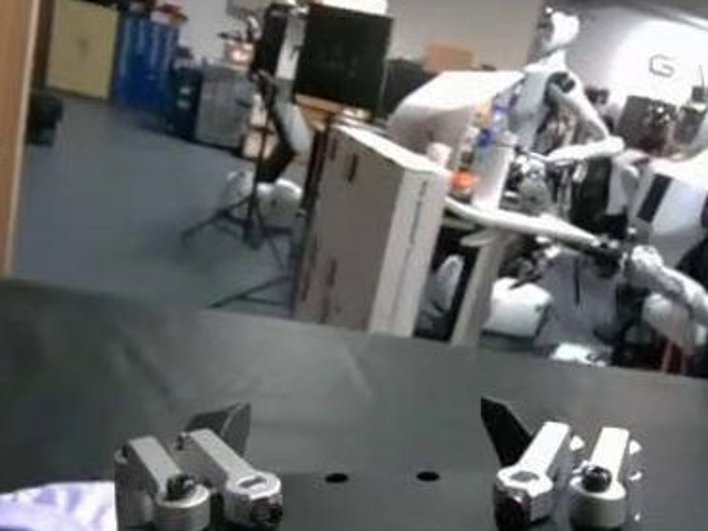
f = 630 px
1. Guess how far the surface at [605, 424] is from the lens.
I'd estimate 26.5in.
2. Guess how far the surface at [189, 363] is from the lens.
I'd estimate 20.3in.
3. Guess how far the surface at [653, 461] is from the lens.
I'd estimate 24.7in.
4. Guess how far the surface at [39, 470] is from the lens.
I'd estimate 13.8in.
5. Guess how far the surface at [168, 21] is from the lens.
I'd estimate 202.3in.
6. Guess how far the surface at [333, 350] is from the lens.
I'd estimate 24.7in.
